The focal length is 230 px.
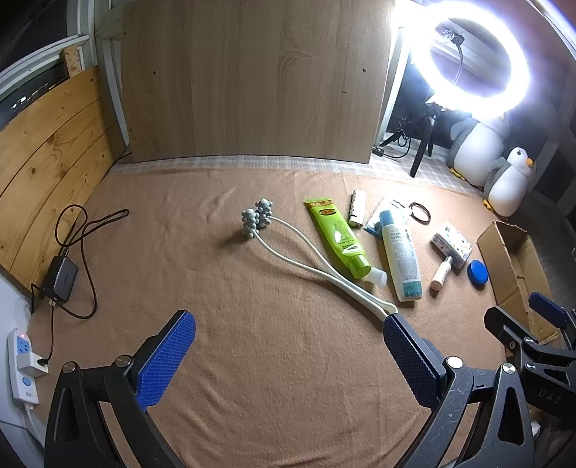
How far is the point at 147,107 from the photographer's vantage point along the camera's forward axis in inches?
14.26

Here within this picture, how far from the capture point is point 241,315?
0.25 metres

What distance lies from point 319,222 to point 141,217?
29.9 cm

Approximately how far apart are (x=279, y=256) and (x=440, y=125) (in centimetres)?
61.9

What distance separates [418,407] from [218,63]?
618mm

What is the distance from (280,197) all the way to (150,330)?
281mm

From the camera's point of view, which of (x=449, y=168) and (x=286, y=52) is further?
(x=449, y=168)

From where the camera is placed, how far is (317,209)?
1.161 ft

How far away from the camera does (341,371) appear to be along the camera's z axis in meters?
0.21

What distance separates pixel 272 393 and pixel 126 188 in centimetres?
45.2

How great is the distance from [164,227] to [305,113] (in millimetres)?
332

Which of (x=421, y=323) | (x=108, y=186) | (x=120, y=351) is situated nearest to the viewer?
(x=120, y=351)

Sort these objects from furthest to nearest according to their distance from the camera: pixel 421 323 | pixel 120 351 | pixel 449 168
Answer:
1. pixel 449 168
2. pixel 421 323
3. pixel 120 351

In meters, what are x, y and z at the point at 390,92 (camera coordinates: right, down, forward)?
(0.240, -0.337, 0.424)

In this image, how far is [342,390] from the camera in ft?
0.66

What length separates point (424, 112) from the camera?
16.46 inches

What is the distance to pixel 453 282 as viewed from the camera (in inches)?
11.55

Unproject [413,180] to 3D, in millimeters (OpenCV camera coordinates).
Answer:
(286, -127, 458)

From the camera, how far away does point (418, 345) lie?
70 millimetres

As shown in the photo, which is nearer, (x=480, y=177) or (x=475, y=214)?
(x=475, y=214)

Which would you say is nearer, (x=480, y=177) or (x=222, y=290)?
(x=222, y=290)

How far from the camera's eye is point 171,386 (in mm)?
185

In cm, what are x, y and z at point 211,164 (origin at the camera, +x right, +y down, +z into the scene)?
(-15.6, -14.3, 43.4)
